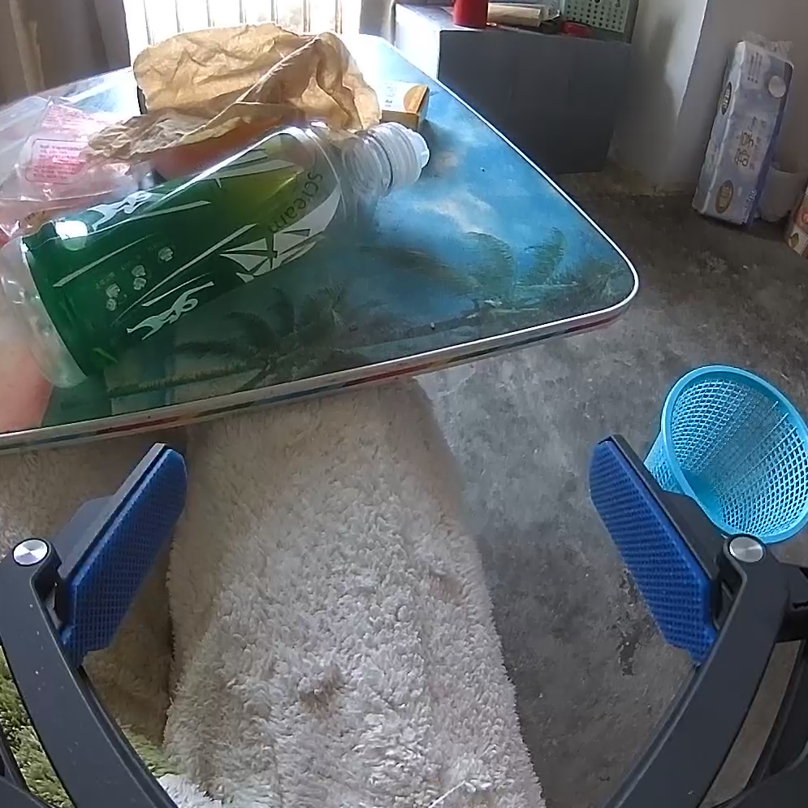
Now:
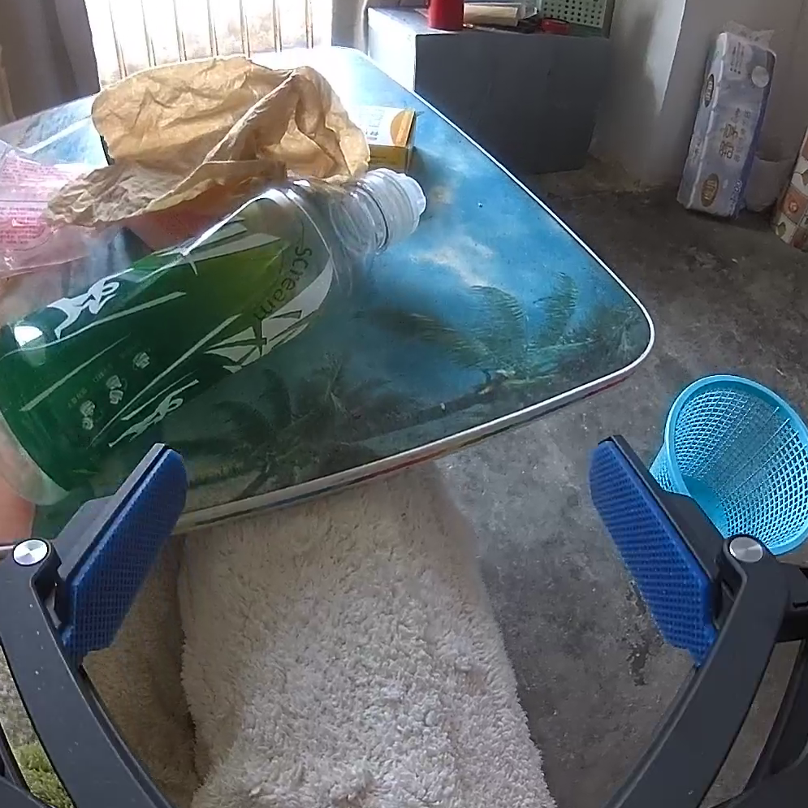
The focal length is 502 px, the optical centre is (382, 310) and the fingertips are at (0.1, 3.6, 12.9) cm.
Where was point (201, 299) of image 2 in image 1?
[223, 209]
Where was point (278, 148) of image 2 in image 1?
[299, 101]
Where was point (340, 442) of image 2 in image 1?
[336, 349]
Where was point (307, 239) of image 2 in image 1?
[319, 167]
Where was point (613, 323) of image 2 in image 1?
[599, 272]
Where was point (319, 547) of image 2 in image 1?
[309, 440]
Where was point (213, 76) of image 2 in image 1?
[245, 40]
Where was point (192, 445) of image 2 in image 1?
[203, 346]
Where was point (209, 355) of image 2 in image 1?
[225, 259]
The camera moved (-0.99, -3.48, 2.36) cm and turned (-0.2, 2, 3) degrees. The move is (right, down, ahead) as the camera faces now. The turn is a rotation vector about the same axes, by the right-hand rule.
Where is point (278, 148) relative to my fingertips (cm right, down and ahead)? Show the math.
In image 1: (299, 101)
Lens distortion: too large to triangulate
Estimated depth ≈ 21.4 cm
Right of the camera ≈ -4.7 cm
Down from the camera ≈ -7.3 cm
From the fingertips = (right, down, depth) − fingertips = (-4.7, -7.3, 21.4) − (0.1, 3.6, 12.9) = (-4.8, -10.9, 8.5) cm
Between the fingers? no
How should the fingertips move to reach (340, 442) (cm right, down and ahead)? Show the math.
In image 1: (336, 349)
Lens distortion: small
Corrected for the turn = (336, 349) rotated by (0.2, -2, -3) degrees = (320, 350)
Parallax in y = 350 − 442 = -92 px
Pixels from centre = 350 − 310 = 40 px
Depth = (focal length × move down − pixels from centre × move ahead) / parallax = (502 × (-3.48) − 40 × 2.36) / (-92) = (-1746.96 − 94.4) / (-92) = -1841.36 / (-92) = 20.0 cm
Right of the camera = (x − centre x) × depth / focal length = (340 − 382) × 20.0 / 502 = -1.7 cm
Down from the camera = (y − centre y) × depth / focal length = (442 − 310) × 20.0 / 502 = 5.3 cm
From the fingertips = (right, down, depth) − fingertips = (-1.7, 5.3, 20.0) − (0.1, 3.6, 12.9) = (-1.8, 1.7, 7.1) cm
Between the fingers? no
